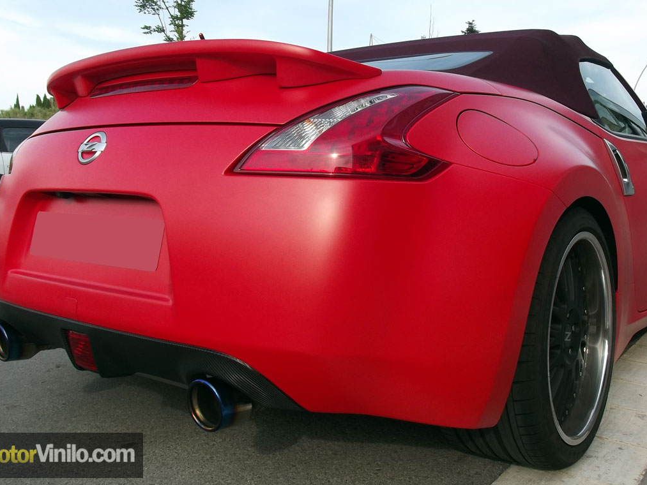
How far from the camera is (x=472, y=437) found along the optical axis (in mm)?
1978

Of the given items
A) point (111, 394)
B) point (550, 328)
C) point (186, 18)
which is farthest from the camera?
point (186, 18)

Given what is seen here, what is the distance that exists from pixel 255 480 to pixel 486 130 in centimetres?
118

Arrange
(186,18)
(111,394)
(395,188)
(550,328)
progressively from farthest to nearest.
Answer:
(186,18)
(111,394)
(550,328)
(395,188)

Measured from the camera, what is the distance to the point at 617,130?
2.73 meters

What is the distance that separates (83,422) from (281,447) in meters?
0.75

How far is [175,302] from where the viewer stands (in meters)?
1.73

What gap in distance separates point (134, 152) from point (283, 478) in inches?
40.1

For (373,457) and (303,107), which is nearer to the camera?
(303,107)

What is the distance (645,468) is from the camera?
2037mm

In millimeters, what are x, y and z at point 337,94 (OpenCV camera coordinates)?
(36, -373, 1736)

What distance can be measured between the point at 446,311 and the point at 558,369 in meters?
0.67

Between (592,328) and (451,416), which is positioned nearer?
(451,416)

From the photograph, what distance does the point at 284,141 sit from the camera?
1668mm

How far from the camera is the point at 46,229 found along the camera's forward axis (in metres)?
2.13

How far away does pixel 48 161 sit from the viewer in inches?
83.6

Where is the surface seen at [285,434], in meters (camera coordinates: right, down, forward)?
(-0.13, 0.64, 2.30)

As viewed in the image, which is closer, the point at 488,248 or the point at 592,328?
the point at 488,248

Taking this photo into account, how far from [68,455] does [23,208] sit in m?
0.79

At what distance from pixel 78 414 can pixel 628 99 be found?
280cm

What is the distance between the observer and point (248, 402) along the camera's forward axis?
1806 mm

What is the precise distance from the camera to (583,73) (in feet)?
9.03

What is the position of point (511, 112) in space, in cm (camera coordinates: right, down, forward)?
(53, -37, 192)
